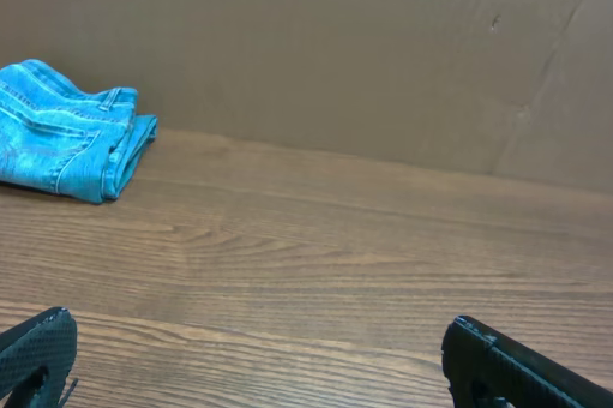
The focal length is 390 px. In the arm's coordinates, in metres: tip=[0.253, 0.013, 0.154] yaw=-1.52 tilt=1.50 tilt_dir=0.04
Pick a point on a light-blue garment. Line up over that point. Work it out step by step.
Light-blue garment: pixel (52, 138)
Spot straight below the gripper: below the picture
Offset right in the picture ≈ -0.226 m
Offset up in the picture ≈ 0.349 m
Picture right, in the arm's axes = (cos(yaw), sin(yaw)) = (cos(-1.52), sin(-1.52)) = (0.051, -0.999)
Picture up, in the arm's axes = (-sin(yaw), cos(yaw)) = (0.999, 0.051)
Move = offset right · picture right + offset up · picture up = -0.226 · (0.051, -0.999) + 0.349 · (0.999, 0.051) = (0.337, 0.244) m
Goal = tip + move = (0.253, 0.013) + (0.337, 0.244) = (0.590, 0.257) m
Length of the move = √(0.337² + 0.244²) = 0.416 m
Already lined up (within 0.02 m)? 0.416 ≥ 0.02, so no
